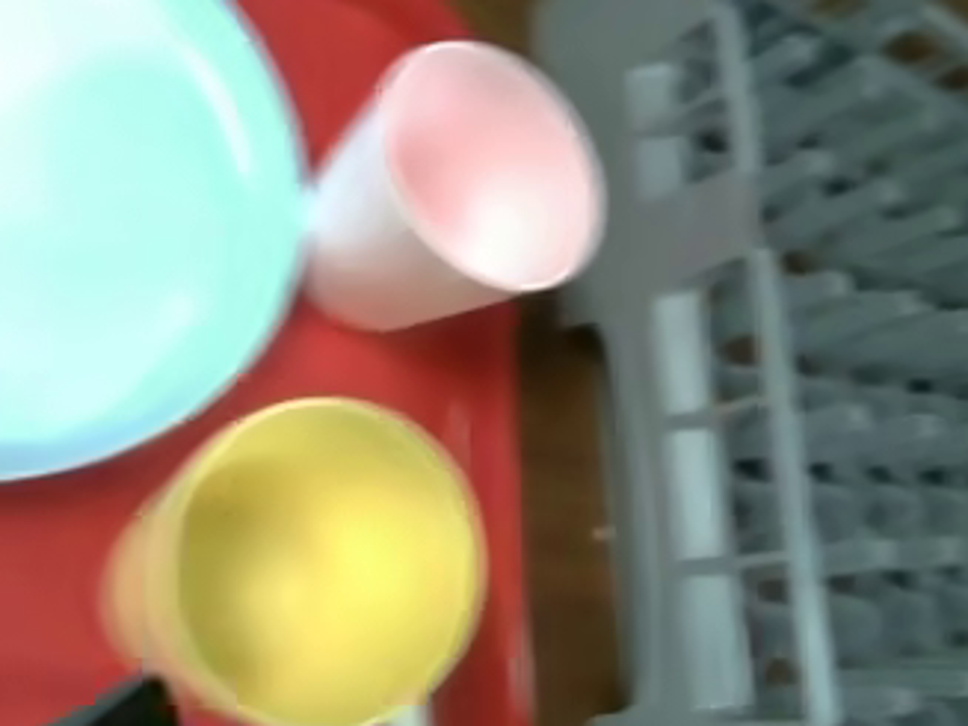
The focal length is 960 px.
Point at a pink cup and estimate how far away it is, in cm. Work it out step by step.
Pixel: (460, 179)
Endpoints: (317, 213), (588, 139)
Size in the image = √((588 − 317)² + (213 − 139)²) = 281 px
Actual size ≈ 8.6 cm
Distance = focal length × actual size / size in the image = 960 × 8.6 / 281 = 29.4 cm
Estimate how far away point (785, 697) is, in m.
0.307
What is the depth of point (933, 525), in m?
0.506
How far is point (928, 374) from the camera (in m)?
0.531
